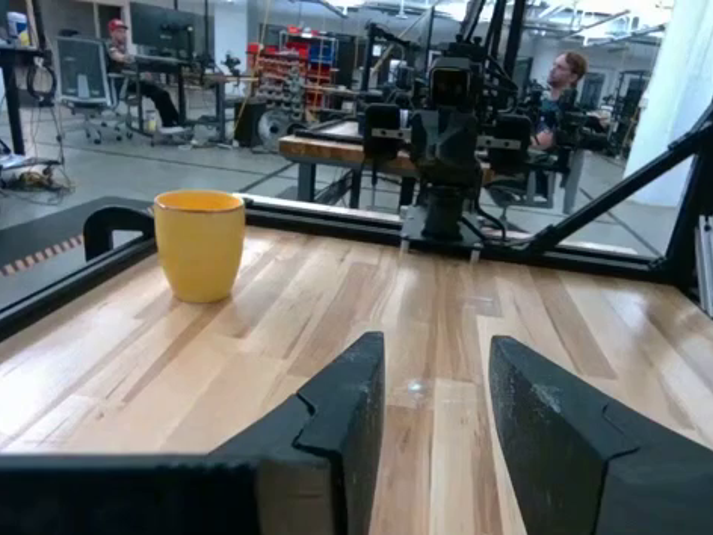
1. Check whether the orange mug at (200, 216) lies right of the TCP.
no
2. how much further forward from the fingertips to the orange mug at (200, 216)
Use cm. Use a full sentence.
Counting only the direction the gripper points, the orange mug at (200, 216) is ahead of the jaw tips by 36.3 centimetres.
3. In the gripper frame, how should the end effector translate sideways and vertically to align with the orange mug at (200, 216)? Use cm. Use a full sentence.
To line the gripper up with the orange mug at (200, 216) in its own frame, it should move 20.3 centimetres to the left and 5.0 centimetres down.
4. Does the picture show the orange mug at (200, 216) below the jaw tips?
No.
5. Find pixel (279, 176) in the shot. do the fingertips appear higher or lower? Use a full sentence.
The fingertips are lower in the shot.
